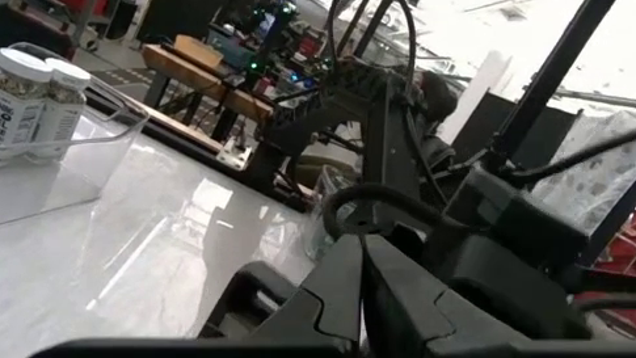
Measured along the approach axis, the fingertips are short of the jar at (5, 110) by 30.8 centimetres.
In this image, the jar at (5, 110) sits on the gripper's left.
